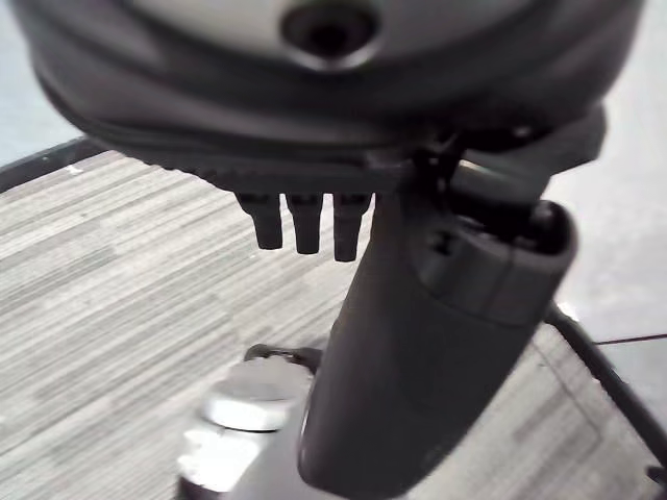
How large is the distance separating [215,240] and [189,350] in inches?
9.28

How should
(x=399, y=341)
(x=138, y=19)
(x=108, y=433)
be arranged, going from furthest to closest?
(x=108, y=433)
(x=399, y=341)
(x=138, y=19)

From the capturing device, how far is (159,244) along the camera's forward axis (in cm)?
67.0

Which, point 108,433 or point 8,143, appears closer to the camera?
point 108,433

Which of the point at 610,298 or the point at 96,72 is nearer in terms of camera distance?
the point at 96,72

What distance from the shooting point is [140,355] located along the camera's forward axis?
0.572m

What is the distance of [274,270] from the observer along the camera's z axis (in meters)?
0.670

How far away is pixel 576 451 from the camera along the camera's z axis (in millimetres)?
547

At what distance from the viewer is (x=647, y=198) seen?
16.67 inches

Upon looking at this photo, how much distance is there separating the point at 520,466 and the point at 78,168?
1.088m

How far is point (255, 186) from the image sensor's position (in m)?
0.076

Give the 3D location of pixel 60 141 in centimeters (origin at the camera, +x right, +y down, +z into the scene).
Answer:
(-65.2, -28.6, 74.8)

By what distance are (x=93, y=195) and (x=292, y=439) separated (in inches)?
30.38

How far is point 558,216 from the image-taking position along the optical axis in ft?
0.189

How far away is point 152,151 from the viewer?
6.2 cm

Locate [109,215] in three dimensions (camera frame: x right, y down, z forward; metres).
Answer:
(-0.490, -0.100, 0.688)

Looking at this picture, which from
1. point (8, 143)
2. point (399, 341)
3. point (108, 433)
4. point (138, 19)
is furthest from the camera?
point (8, 143)

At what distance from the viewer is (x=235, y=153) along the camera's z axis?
2.44 inches

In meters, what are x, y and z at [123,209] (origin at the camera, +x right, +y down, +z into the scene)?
(-0.467, -0.113, 0.698)

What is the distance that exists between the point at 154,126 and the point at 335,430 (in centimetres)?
11.3

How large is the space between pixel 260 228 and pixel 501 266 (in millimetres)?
91

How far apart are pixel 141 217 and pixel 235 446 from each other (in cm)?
62.1
